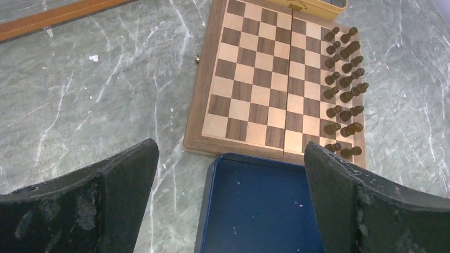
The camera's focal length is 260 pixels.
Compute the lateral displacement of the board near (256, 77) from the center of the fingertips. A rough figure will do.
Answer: Right 3 centimeters.
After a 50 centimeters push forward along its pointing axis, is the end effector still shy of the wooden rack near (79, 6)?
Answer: No.
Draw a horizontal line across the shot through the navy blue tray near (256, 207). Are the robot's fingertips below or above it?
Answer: Above.
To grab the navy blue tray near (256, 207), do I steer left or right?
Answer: Right.
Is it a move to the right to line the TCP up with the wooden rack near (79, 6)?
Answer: No.
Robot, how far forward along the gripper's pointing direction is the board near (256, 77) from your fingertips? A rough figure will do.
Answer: 22 centimeters.
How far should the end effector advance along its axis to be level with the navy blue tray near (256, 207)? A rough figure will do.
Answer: 5 centimeters.
